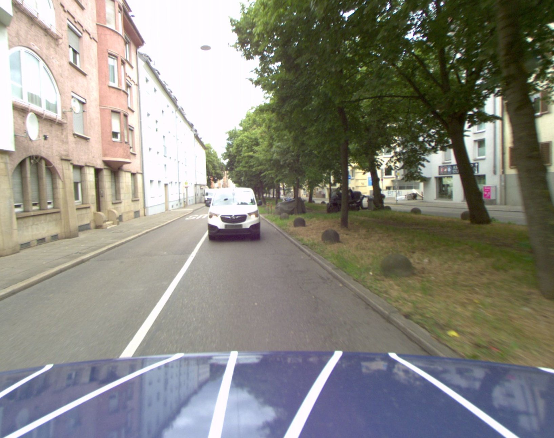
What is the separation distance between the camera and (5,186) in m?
7.73

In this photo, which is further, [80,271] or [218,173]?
[218,173]

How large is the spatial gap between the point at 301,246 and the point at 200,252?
2952 millimetres

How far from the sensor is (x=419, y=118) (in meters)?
13.5

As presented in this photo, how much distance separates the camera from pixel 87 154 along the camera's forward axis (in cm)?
1390

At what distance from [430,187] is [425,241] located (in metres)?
25.0

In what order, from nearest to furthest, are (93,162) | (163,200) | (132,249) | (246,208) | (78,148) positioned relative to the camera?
(132,249)
(246,208)
(78,148)
(93,162)
(163,200)

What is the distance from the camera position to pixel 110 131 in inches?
622

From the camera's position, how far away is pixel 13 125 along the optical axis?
8143mm

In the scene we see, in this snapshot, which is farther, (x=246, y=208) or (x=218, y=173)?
(x=218, y=173)

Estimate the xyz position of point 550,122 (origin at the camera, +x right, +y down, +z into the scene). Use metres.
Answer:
(15.50, -5.65, 19.88)

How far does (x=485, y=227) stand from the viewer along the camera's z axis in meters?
11.2

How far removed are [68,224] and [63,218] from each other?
324 millimetres

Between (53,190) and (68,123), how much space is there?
3797mm

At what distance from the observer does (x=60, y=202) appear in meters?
11.1

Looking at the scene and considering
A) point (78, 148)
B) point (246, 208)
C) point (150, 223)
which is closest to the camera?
point (246, 208)

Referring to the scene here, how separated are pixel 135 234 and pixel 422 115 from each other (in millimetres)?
13176

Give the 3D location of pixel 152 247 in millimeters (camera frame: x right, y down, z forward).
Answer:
(-4303, 973, 10113)

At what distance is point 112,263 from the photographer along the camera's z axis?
790 centimetres

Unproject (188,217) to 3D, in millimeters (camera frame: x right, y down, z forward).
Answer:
(-7159, -130, 23650)

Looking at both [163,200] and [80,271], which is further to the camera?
[163,200]

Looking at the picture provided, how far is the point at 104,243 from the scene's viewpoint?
10719mm

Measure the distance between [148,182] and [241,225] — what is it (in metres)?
15.6
